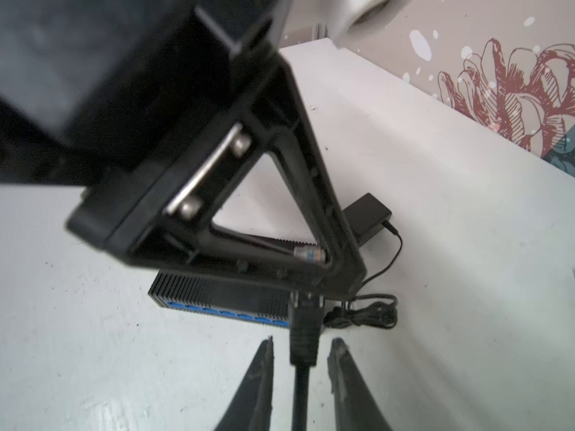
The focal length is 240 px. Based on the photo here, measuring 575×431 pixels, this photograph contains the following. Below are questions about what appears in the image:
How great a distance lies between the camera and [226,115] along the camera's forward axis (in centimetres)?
6.2

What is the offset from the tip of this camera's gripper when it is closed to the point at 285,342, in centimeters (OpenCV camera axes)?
(-0.6, 4.8, 10.5)

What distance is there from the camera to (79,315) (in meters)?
0.217

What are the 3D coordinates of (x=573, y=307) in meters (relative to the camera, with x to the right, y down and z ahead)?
(0.267, 0.081, 0.210)

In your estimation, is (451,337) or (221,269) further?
(451,337)

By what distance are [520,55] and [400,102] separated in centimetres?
17.3

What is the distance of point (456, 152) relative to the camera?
33.9cm

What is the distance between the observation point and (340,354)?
8.1 centimetres

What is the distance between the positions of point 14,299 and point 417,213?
1.296ft

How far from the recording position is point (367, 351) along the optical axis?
194 mm

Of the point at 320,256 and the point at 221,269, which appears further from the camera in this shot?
the point at 320,256

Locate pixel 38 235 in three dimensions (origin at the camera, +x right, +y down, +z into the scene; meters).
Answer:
(-0.251, 0.019, 0.263)

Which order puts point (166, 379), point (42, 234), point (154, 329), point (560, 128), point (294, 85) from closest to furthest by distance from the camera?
point (294, 85)
point (166, 379)
point (154, 329)
point (42, 234)
point (560, 128)

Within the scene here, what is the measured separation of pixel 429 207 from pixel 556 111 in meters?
0.270

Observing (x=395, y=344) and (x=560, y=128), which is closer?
(x=395, y=344)

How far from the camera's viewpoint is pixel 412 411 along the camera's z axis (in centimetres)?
17.2

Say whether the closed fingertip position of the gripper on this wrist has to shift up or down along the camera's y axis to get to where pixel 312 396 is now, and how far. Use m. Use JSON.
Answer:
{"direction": "down", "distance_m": 0.075}

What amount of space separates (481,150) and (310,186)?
393 millimetres

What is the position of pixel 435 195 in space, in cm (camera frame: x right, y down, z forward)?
(18.5, -2.3, 29.1)

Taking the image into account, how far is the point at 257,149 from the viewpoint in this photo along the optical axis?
0.072m

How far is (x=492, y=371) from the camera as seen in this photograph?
18.4cm

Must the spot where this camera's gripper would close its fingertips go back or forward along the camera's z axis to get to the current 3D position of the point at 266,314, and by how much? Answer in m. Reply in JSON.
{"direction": "forward", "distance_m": 0.094}

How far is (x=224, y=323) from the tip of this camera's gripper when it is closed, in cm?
13.3

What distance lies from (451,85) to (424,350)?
17.99 inches

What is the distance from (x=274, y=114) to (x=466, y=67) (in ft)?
1.680

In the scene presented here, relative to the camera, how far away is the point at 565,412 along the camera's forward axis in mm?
168

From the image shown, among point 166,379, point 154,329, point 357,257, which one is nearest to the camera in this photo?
point 357,257
